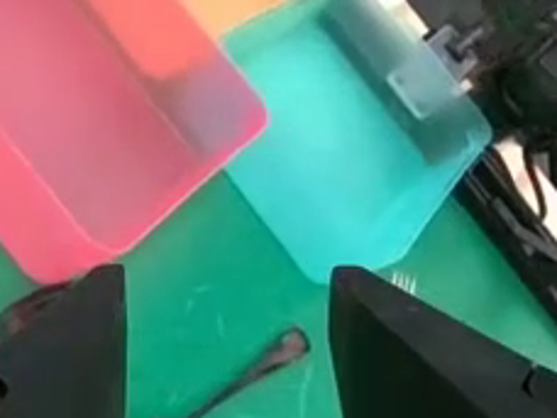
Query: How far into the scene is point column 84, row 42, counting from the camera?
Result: The camera sees point column 84, row 42 at a depth of 515 mm.
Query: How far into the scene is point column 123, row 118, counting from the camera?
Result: The camera sees point column 123, row 118 at a depth of 510 mm.
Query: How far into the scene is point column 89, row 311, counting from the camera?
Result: The camera sees point column 89, row 311 at a depth of 88 mm.
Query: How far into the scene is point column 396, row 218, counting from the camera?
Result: The camera sees point column 396, row 218 at a depth of 647 mm.
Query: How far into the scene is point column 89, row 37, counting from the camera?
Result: The camera sees point column 89, row 37 at a depth of 521 mm.
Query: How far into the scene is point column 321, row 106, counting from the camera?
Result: The camera sees point column 321, row 106 at a depth of 676 mm.
